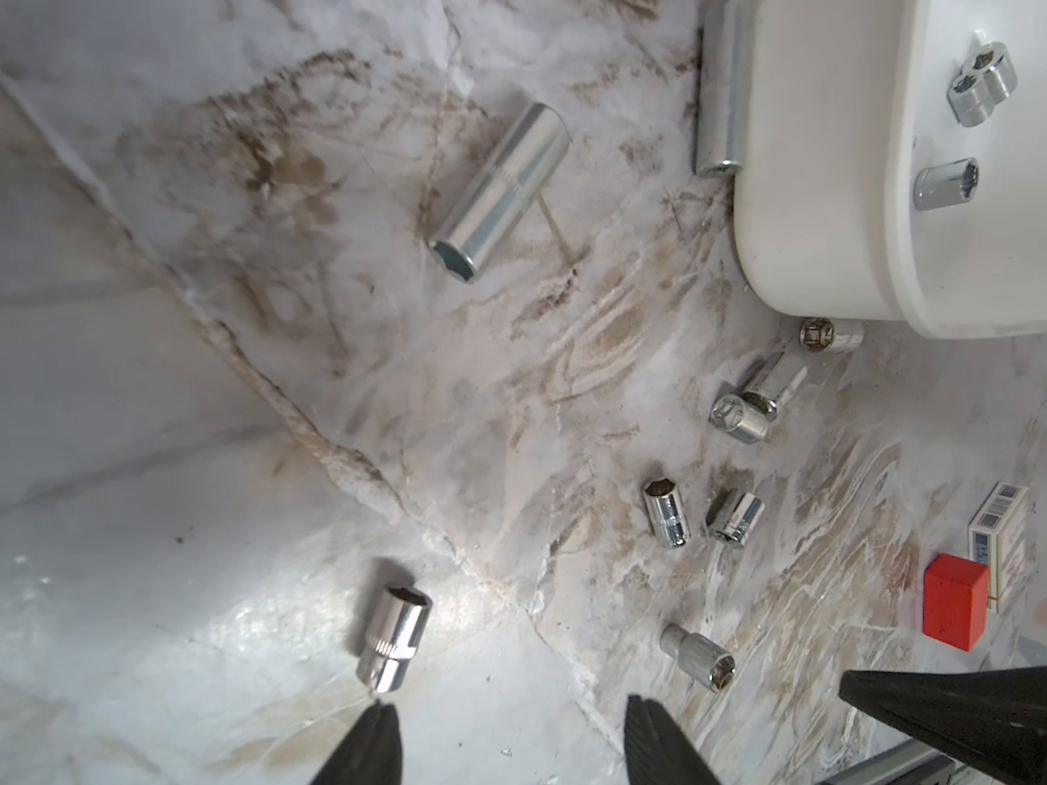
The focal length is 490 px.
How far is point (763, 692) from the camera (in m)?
0.276
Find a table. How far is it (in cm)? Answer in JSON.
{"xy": [51, 389], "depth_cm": 10.3}
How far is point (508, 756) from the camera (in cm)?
18.6
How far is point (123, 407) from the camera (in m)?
0.110
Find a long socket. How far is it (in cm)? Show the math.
Position in the image: (722, 93)
Opposite edges: (699, 83), (752, 87)
Size in pixels = √((752 - 699)² + (87 - 83)²) = 53 px
True size ≈ 1.8 cm
Depth = focal length · true size / size in pixels = 490 · 1.8 / 53 = 16.6 cm
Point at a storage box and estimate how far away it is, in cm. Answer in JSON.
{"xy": [824, 221], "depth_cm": 16.0}
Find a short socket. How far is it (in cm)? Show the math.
Position in the image: (394, 637)
Opposite edges: (365, 631), (416, 649)
Size in pixels = √((416 - 365)² + (649 - 631)²) = 54 px
True size ≈ 1.5 cm
Depth = focal length · true size / size in pixels = 490 · 1.5 / 54 = 13.6 cm
